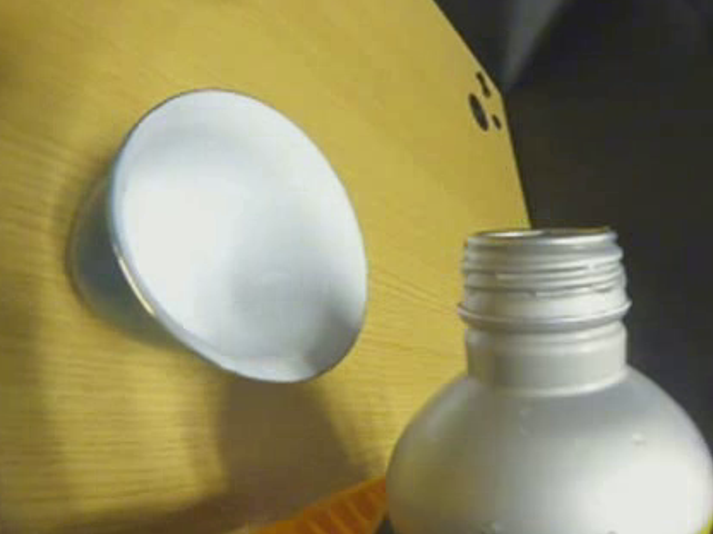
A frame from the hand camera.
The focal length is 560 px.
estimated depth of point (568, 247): 8.1 cm.
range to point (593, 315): 8.1 cm.
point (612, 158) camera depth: 53.2 cm.
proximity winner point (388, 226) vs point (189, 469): Point (189, 469).
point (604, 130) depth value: 54.2 cm.
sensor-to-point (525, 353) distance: 8.4 cm.
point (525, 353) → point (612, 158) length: 53.6 cm.
